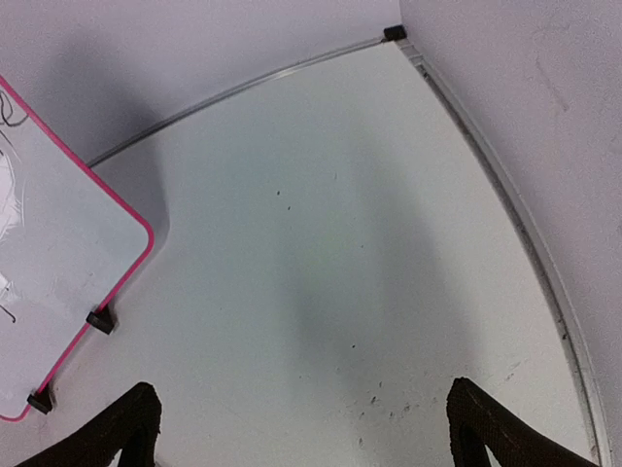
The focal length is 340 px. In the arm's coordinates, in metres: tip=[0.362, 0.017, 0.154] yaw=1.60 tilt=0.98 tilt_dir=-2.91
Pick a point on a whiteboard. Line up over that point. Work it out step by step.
Whiteboard: pixel (74, 242)
Where the gripper would land: (366, 397)
Error right in the image ≈ -0.257 m
Error up in the image ≈ 0.125 m
Image right, in the arm's axes = (cos(yaw), sin(yaw)) = (cos(1.60), sin(1.60)) = (-0.029, 1.000)
Image up, in the arm's axes = (-sin(yaw), cos(yaw)) = (-1.000, -0.029)
Move = error right × image right + error up × image up = -0.257 × (-0.029, 1.000) + 0.125 × (-1.000, -0.029) = (-0.118, -0.261) m
Target = tip + move = (0.362, 0.017) + (-0.118, -0.261) = (0.244, -0.244) m
Length of the move = √((-0.118)² + (-0.261)²) = 0.286 m
Lined up to begin with (within 0.02 m)? 0.286 ≥ 0.02, so no
